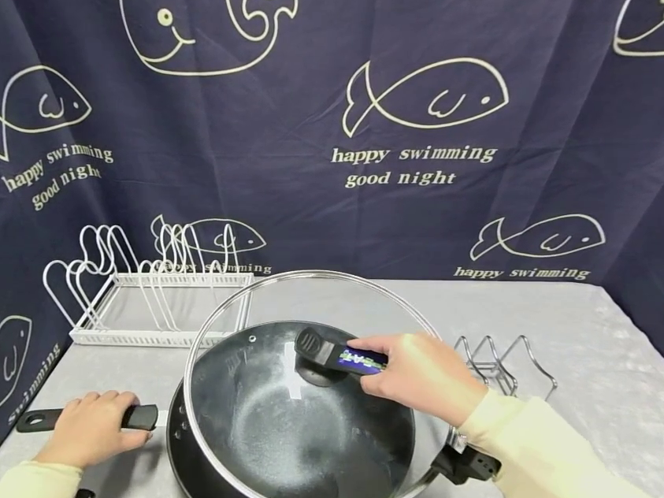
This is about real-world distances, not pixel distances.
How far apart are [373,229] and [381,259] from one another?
0.08 meters

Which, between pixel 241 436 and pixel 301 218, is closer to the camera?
pixel 241 436

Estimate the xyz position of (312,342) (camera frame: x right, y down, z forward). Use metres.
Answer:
(-0.021, 0.109, 0.390)

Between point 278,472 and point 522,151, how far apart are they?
63.9 centimetres

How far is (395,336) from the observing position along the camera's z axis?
337 mm

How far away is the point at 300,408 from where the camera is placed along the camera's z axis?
541mm

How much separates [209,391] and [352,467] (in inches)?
11.00

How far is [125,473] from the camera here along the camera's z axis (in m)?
0.45

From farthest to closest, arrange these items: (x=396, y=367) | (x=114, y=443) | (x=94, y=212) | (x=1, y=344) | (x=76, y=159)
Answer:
(x=94, y=212) → (x=76, y=159) → (x=1, y=344) → (x=114, y=443) → (x=396, y=367)

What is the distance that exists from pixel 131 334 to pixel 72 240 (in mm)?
232

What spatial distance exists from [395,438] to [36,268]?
0.60 meters

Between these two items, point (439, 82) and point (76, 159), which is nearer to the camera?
point (439, 82)

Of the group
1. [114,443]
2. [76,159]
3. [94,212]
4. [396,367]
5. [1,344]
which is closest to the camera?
[396,367]

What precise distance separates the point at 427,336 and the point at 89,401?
39.2 cm

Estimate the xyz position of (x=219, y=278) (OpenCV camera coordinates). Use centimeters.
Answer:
(-23.2, 6.7, 74.2)

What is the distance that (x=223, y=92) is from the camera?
0.52 metres

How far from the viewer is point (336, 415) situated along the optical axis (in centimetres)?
53.1

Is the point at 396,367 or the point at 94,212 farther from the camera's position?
the point at 94,212

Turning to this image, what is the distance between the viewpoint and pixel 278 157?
0.60 meters

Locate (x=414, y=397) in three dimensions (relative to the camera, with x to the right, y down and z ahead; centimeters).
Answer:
(6.5, 13.2, 30.4)

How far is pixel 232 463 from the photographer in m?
0.48

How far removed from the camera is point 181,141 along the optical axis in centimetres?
57.4

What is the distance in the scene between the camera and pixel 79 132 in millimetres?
593
